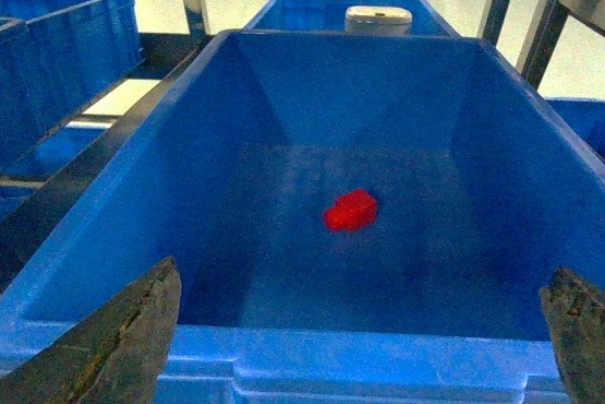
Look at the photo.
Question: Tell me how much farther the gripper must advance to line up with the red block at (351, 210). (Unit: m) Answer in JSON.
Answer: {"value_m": 0.331}

